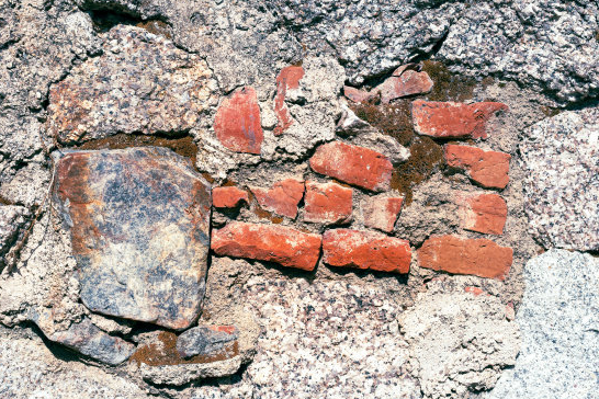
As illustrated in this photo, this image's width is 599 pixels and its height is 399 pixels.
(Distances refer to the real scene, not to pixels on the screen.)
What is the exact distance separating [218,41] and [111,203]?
43 centimetres

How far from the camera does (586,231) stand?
51.7 inches

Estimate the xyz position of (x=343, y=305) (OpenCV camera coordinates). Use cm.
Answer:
(10, 25, 130)

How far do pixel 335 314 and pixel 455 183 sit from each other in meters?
0.42

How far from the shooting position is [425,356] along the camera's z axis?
130 centimetres

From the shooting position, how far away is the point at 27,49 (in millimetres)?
1211

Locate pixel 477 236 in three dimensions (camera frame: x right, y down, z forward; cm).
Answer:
(42, 9, 133)

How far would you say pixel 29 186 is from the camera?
1.22 meters

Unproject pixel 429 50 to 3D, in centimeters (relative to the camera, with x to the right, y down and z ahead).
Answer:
(30, -34, 129)

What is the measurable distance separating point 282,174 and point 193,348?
0.44m

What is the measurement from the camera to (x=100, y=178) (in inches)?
47.0

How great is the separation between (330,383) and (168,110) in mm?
719

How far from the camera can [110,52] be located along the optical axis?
124 cm

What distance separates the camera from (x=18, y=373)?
3.95ft

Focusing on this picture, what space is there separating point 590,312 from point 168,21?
3.84 feet

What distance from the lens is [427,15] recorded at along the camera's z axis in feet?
4.17

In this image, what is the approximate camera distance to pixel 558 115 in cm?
132

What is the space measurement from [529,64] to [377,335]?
71 cm
